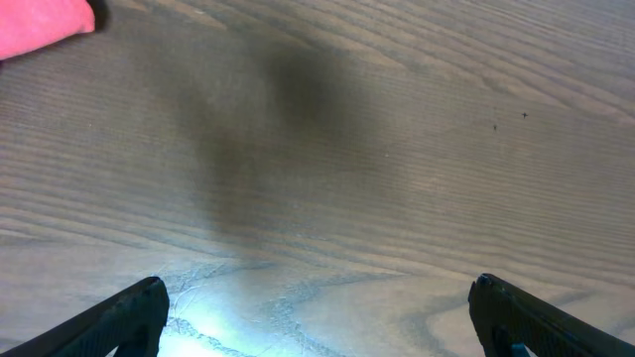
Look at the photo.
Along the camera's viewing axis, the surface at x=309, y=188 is 0.26 metres out.
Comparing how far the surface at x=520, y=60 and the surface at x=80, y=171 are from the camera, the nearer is the surface at x=80, y=171.
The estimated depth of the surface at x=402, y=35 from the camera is 0.30 metres.
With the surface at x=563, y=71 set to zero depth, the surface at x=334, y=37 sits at -0.05 metres.
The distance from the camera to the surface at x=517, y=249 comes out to 0.29 metres.
